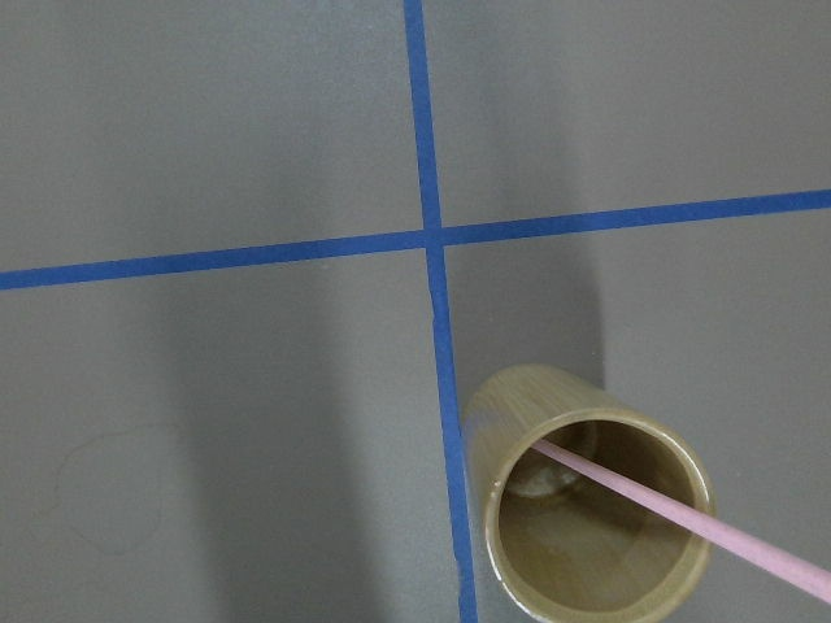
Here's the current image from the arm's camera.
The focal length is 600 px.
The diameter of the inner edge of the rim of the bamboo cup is 75 mm.
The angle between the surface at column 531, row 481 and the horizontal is 5°.
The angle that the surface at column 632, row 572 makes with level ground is 90°.
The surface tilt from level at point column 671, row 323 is 0°.
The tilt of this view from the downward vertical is 4°.
